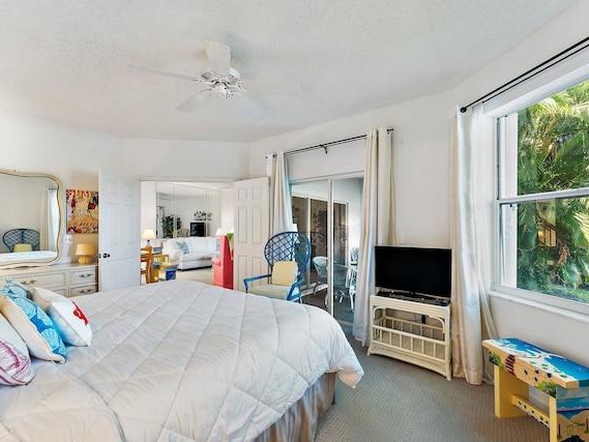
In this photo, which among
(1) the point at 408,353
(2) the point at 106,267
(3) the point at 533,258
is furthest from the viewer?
(2) the point at 106,267

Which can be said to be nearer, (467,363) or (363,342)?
(467,363)

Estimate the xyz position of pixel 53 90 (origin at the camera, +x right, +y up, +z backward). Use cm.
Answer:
(-236, 128, -287)

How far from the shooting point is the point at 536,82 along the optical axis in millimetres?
2049

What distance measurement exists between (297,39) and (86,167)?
3.48 metres

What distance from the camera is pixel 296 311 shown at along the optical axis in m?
1.97

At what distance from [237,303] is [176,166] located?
312cm

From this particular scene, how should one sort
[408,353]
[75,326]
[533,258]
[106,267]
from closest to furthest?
[75,326] → [533,258] → [408,353] → [106,267]

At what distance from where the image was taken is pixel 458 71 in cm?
256

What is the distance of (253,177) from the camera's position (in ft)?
15.9

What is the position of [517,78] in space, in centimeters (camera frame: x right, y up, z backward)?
(161, 103, -213)

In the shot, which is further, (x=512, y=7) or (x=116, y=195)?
(x=116, y=195)

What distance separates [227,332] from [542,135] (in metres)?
2.65

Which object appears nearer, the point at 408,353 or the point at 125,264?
the point at 408,353

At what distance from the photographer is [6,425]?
0.87 metres

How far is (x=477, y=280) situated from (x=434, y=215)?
0.74m

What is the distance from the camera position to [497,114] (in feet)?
8.14

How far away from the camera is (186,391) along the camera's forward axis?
1.11 m

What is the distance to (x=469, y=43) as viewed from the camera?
218 centimetres

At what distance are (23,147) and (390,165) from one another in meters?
4.31

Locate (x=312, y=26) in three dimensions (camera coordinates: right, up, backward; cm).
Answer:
(12, 131, -199)

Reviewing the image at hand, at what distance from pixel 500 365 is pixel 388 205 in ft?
5.72

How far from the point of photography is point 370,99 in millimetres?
3184
